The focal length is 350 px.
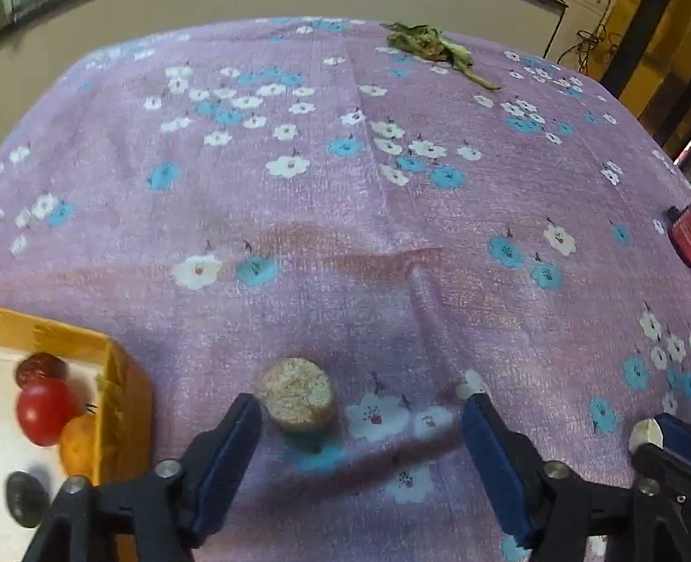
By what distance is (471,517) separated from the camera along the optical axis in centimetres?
11.4

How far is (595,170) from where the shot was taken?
0.268 metres

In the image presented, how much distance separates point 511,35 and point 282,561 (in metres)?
1.421

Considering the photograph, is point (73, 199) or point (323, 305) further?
point (73, 199)

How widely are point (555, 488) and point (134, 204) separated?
243 millimetres

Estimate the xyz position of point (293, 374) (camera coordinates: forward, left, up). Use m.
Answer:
(0.131, 0.020, -0.036)

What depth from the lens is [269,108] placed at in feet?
0.822

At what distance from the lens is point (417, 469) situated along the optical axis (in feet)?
0.409

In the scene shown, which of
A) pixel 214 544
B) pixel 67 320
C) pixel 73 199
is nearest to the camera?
pixel 214 544

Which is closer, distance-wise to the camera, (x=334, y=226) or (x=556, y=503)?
(x=556, y=503)

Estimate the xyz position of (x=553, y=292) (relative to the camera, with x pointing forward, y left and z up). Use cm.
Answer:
(17.9, -12.2, -0.5)

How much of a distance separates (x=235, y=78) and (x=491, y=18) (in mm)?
1095

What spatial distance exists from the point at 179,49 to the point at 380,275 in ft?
1.197

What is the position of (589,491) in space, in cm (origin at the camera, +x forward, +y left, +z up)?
(5.7, -5.8, -4.9)

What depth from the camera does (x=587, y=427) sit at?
0.136m

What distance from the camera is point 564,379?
150 mm

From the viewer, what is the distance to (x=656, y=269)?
208mm

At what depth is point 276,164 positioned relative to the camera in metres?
0.214

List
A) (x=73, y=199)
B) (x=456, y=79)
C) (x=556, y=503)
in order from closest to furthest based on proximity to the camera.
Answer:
(x=556, y=503), (x=73, y=199), (x=456, y=79)

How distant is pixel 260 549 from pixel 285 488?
1.12 inches

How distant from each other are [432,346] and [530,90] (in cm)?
38.2

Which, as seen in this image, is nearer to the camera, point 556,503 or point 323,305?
point 556,503

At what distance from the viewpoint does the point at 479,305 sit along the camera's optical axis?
0.547 ft
